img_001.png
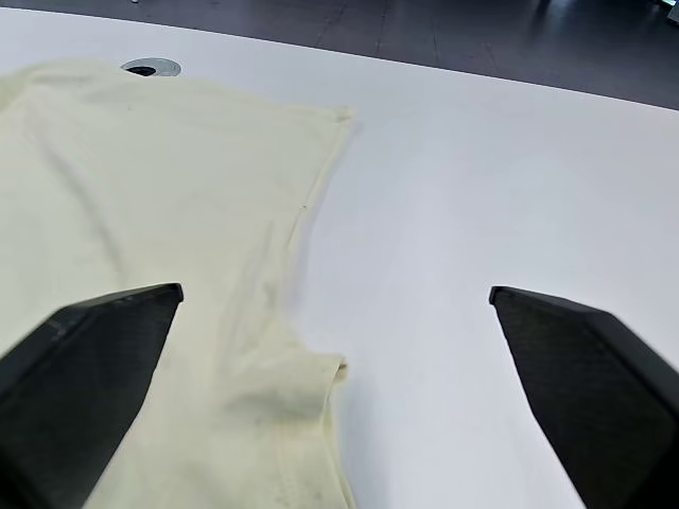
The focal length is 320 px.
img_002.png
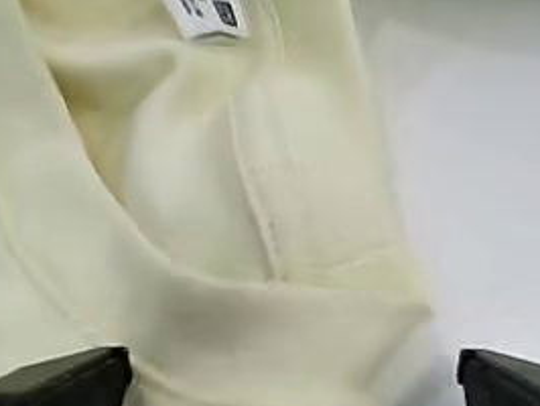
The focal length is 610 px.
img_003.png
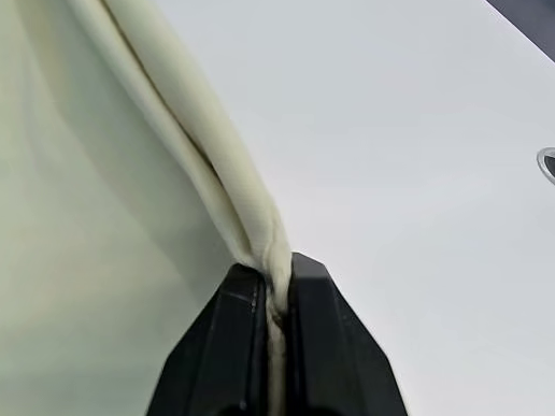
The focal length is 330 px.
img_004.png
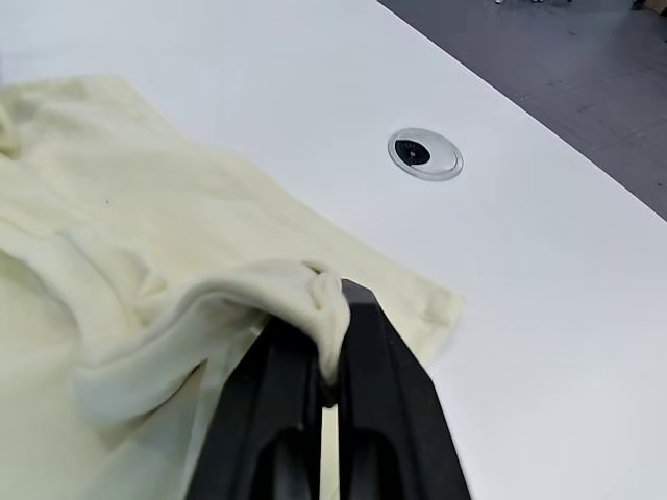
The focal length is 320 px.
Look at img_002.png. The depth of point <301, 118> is 12.1 cm.
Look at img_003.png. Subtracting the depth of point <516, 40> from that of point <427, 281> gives -23.2 cm.
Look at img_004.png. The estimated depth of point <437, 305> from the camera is 18.4 cm.
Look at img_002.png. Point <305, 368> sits 9.1 cm from the camera.
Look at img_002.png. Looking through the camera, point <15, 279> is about 11.5 cm away.
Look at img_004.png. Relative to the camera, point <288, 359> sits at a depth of 6.0 cm.
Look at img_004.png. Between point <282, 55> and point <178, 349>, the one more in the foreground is point <178, 349>.
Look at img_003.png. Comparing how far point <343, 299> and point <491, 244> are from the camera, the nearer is point <343, 299>.
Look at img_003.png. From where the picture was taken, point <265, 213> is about 7.9 cm away.
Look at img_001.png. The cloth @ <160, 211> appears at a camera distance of 22.6 cm.
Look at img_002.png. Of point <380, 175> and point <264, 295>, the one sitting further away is point <380, 175>.
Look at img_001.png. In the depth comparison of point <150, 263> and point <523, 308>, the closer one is point <523, 308>.
